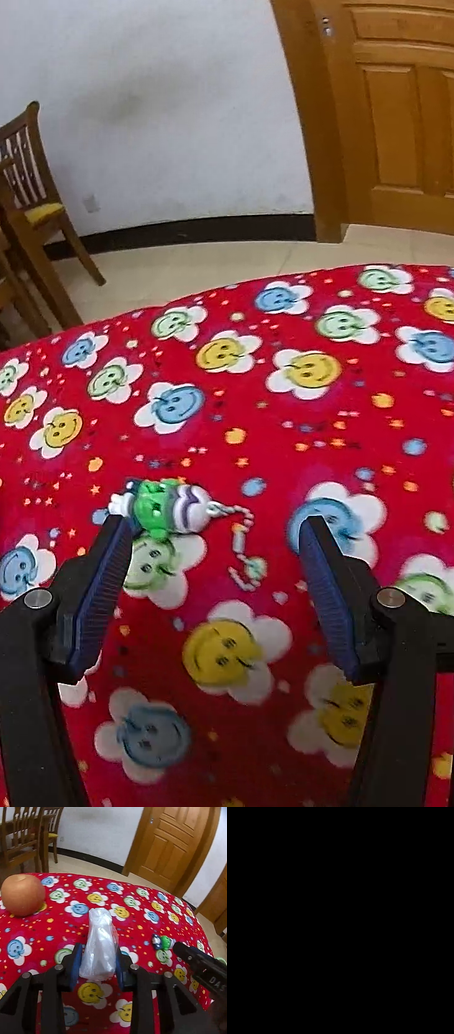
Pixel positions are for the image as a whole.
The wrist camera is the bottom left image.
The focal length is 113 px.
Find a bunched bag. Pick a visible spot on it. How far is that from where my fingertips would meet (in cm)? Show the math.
Where the fingertips would meet: at (97, 946), depth ≈ 13.1 cm
Bunched bag: at (99, 950), depth ≈ 10.0 cm
Forward = object depth - fingertip depth = 10.0 - 13.1 = -3.1 cm
Right of the fingertips ≈ 0.2 cm
Down from the fingertips ≈ -0.5 cm
Total distance = √(forward² + right² + down²) = √((-3.1)² + 0.2² + (-0.5)²) = 3.1 cm
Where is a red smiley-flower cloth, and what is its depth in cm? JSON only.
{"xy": [136, 913], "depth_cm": 20.5}
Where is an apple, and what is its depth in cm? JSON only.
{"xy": [23, 894], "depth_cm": 13.1}
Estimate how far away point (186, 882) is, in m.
1.155
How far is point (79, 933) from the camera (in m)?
0.156
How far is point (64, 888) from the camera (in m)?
0.214
